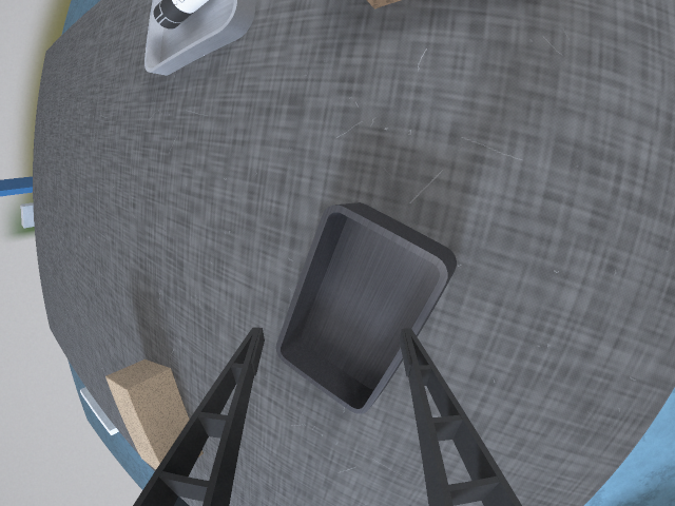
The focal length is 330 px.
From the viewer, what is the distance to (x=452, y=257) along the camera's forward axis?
0.562ft

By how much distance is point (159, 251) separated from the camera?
0.321 metres

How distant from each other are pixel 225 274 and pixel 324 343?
10.7cm

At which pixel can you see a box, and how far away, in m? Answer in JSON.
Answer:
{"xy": [149, 408], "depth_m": 0.321}

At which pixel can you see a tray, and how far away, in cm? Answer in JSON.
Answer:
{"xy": [361, 302], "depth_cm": 20.8}

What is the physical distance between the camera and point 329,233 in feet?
0.630

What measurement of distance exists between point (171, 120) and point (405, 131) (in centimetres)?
23.3

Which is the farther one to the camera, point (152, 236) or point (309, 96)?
point (152, 236)

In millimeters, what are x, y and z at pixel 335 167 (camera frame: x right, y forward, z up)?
(-1, 203, 54)

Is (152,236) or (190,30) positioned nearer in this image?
(190,30)

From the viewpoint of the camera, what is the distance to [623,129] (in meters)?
0.117

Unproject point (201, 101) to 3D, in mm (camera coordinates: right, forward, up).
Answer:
(-119, 254, 132)

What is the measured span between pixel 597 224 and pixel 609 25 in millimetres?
112

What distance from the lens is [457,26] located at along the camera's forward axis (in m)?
0.149

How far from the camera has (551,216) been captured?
14.7 centimetres

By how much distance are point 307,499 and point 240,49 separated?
432 mm

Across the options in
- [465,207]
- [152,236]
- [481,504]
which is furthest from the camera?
[152,236]

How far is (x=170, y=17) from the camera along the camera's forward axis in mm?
226

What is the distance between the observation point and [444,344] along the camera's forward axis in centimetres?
18.9
